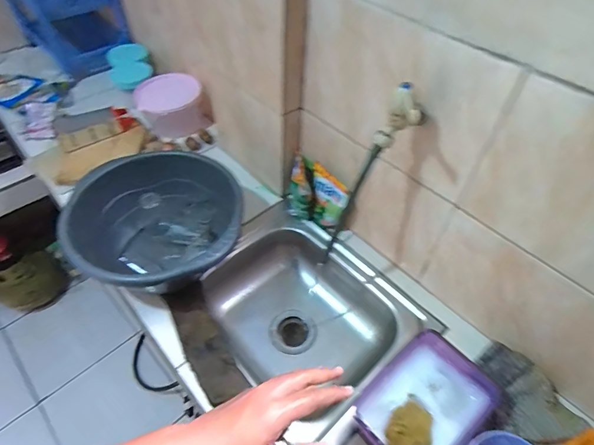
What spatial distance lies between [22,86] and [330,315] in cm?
130.8

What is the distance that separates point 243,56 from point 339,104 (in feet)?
0.988

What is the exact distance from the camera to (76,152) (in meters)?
1.095

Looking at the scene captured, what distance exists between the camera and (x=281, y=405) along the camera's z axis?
37.6 cm

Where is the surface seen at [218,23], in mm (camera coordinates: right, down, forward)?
(-192, -490, 933)

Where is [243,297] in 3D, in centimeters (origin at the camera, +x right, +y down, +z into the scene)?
(-13.0, 18.3, 92.2)

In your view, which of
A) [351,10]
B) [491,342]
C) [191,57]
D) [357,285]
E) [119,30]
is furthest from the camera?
[119,30]

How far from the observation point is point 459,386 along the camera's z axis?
2.103 ft

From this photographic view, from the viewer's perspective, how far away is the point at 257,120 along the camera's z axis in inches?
37.66

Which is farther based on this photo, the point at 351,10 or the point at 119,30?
the point at 119,30

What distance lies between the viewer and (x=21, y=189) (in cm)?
131.5

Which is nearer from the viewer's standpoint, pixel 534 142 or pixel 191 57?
pixel 534 142

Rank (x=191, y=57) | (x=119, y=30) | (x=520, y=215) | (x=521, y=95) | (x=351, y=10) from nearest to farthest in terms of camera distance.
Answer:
(x=521, y=95) → (x=520, y=215) → (x=351, y=10) → (x=191, y=57) → (x=119, y=30)

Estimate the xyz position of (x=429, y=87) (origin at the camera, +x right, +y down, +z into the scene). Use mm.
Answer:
(204, -208, 584)

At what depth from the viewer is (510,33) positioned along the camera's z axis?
479mm

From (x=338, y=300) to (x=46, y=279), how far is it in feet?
4.321

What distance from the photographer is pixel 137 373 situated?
152.9 centimetres

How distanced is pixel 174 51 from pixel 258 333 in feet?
3.092

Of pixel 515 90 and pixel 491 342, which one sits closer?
pixel 515 90

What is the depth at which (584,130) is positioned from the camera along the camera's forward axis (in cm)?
45.6

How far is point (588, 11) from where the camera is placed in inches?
16.06

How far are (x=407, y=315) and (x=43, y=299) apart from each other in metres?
1.557

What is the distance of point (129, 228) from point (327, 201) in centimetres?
48.0
